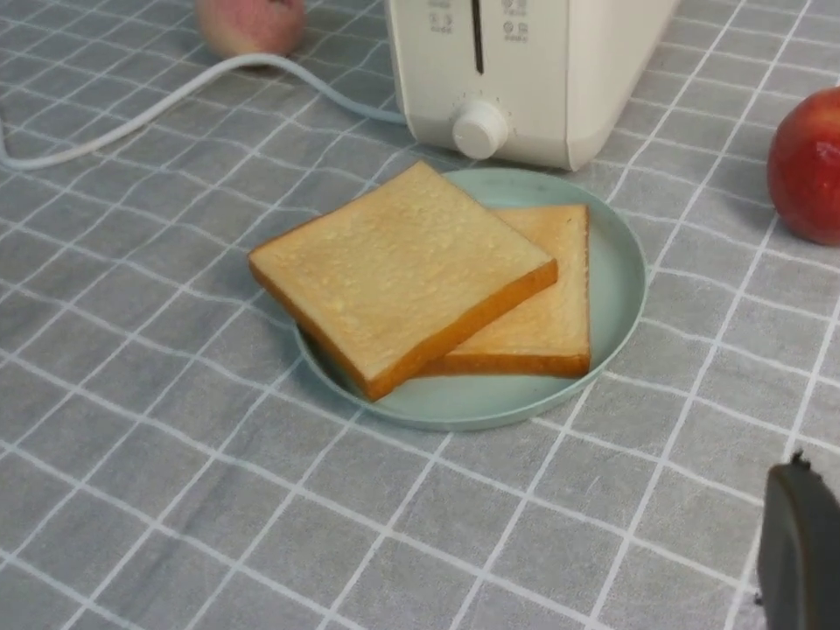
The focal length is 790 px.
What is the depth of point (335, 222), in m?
0.42
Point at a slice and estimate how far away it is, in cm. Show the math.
Pixel: (403, 269)
Opposite edges: (306, 331), (488, 210)
Size in pixels = sqrt((488 - 306)^2 + (331 - 210)^2) = 219 px
True size ≈ 11.6 cm
Depth = focal length * true size / size in pixels = 790 * 11.6 / 219 = 41.8 cm
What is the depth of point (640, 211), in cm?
47.3
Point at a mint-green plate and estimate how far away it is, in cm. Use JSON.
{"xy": [438, 403], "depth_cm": 38.3}
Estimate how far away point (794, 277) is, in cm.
42.9
